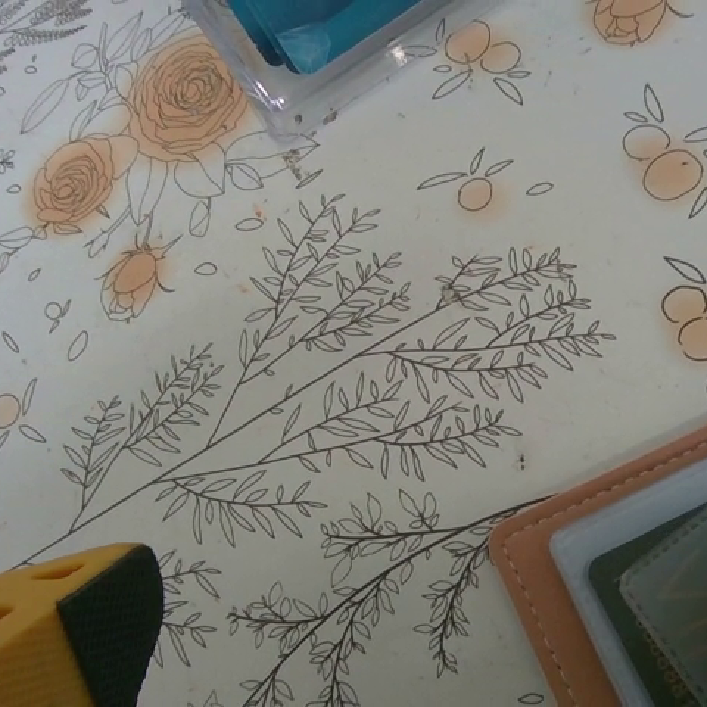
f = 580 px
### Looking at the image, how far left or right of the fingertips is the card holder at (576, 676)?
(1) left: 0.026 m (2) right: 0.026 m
(2)

